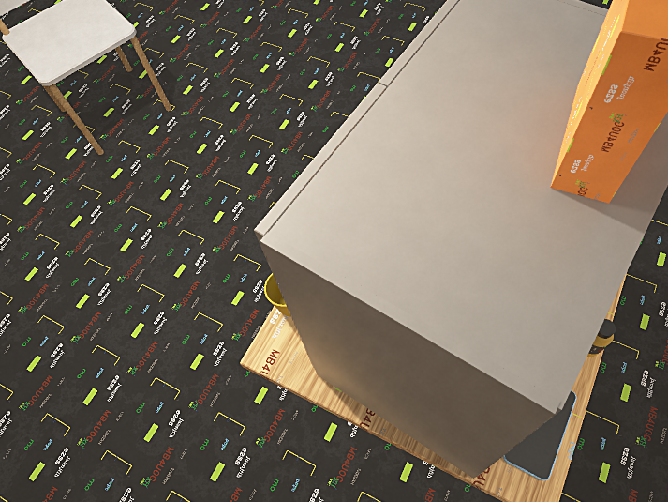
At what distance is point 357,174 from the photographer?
22.69 inches

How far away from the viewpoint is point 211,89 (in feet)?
8.761

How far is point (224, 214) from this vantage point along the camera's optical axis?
7.569 ft

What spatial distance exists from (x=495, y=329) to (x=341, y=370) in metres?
0.377

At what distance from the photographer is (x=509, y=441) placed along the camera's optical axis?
585 mm

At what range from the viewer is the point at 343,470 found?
178.0 centimetres

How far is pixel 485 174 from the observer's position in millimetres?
562

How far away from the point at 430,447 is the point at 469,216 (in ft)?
1.618

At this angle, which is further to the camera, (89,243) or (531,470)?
(89,243)

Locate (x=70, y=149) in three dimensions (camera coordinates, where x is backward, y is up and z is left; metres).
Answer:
(-2.562, 0.478, 1.240)

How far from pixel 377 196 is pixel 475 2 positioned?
327 mm

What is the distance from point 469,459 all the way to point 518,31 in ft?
1.918

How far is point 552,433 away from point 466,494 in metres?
0.950

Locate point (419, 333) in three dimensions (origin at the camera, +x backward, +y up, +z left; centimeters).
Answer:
(-48.6, -7.4, -7.7)

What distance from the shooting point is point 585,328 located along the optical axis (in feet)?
1.555

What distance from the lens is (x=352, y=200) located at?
56.1cm

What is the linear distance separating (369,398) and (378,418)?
0.094 meters

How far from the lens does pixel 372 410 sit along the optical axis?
3.057 ft

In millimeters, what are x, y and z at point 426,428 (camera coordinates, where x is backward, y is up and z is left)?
(-784, -257, -135)
